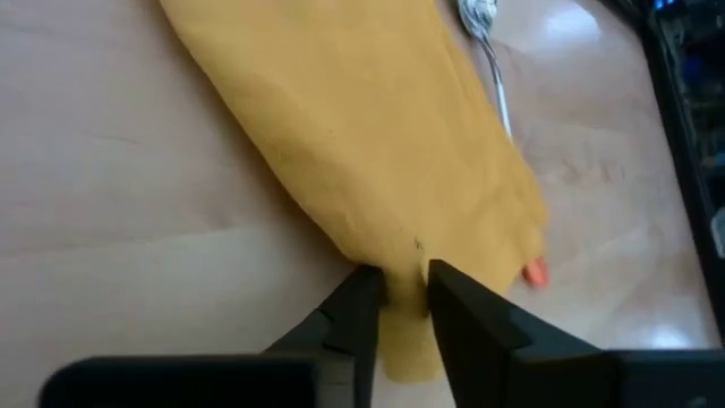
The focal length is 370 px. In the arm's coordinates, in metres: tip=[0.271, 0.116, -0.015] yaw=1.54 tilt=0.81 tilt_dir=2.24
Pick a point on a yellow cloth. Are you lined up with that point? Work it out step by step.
Yellow cloth: pixel (374, 149)
Where the gripper would land if it went straight down: (399, 271)
Error right in the picture ≈ -0.005 m
Error up in the picture ≈ 0.039 m
Picture right, in the arm's axes = (cos(yaw), sin(yaw)) = (cos(1.54), sin(1.54)) = (0.031, 1.000)
Picture up, in the arm's axes = (-sin(yaw), cos(yaw)) = (-1.000, 0.031)
Move = error right · picture right + error up · picture up = -0.005 · (0.031, 1.000) + 0.039 · (-1.000, 0.031) = (-0.039, -0.004) m
New position = tip + move = (0.271, 0.116) + (-0.039, -0.004) = (0.232, 0.112) m
Distance to move = √((-0.039)² + (-0.004)²) = 0.039 m
Lined up (within 0.02 m)? 0.039 ≥ 0.02, so no
